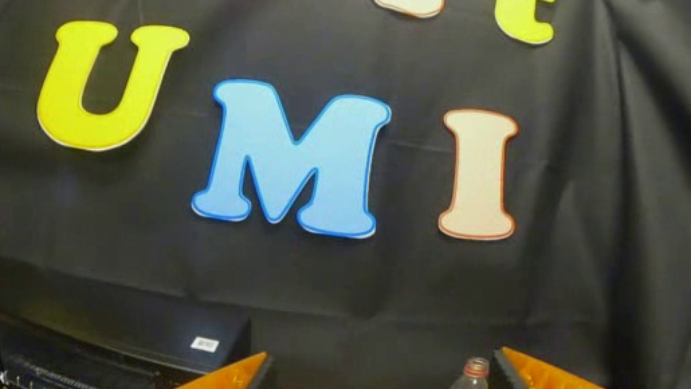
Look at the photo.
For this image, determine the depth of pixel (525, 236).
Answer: roughly 33.9in
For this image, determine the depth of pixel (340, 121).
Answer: roughly 32.4in
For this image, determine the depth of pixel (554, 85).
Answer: roughly 37.8in
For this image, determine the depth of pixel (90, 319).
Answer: roughly 17.5in
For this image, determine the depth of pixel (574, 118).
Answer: roughly 38.5in
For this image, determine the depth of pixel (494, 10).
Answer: roughly 38.6in
